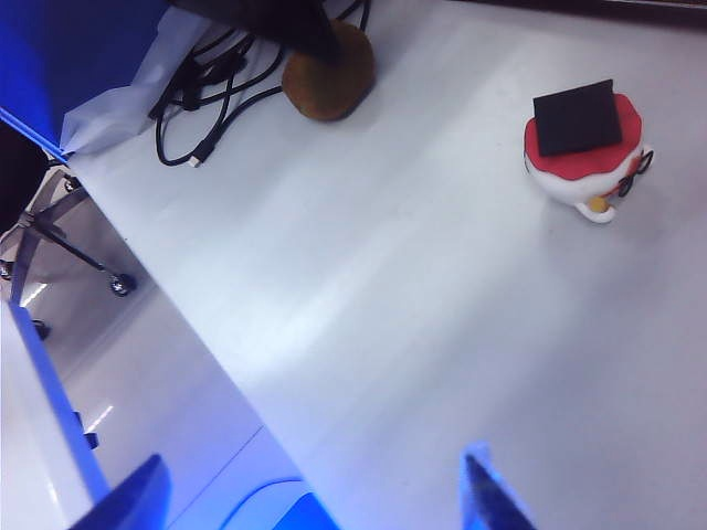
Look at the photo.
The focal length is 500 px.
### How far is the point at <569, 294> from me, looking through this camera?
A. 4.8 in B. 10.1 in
B.

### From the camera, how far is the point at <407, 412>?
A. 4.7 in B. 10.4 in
B.

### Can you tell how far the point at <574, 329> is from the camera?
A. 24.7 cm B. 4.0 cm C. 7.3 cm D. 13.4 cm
A.

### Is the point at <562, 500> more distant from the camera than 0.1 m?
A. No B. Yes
B.

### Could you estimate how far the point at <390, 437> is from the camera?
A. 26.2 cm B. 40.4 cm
A.

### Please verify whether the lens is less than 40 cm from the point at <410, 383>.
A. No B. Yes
B.

